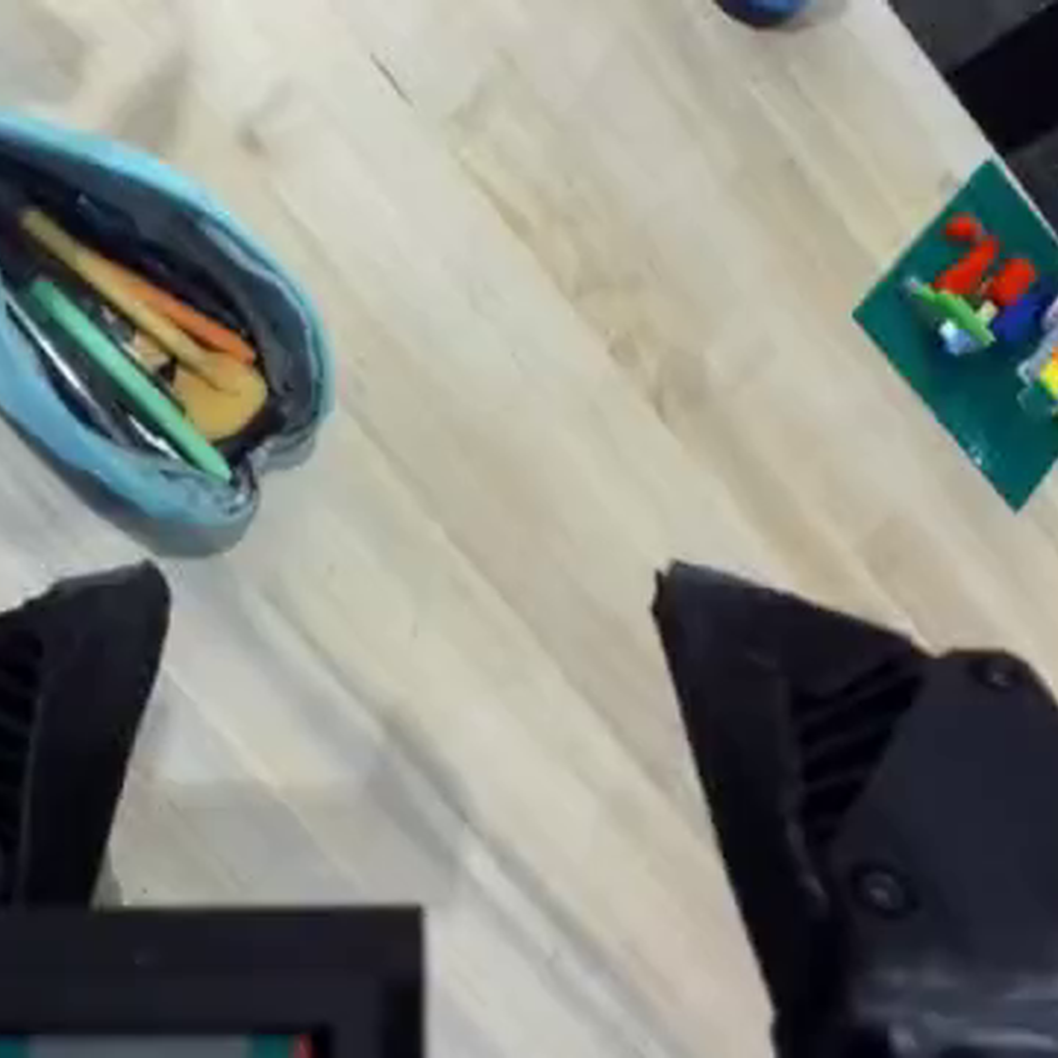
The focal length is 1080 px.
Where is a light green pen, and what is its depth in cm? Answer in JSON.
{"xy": [104, 351], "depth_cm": 45.1}
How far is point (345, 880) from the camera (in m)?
0.499
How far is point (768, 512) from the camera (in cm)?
59.5
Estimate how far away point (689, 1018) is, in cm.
54.3
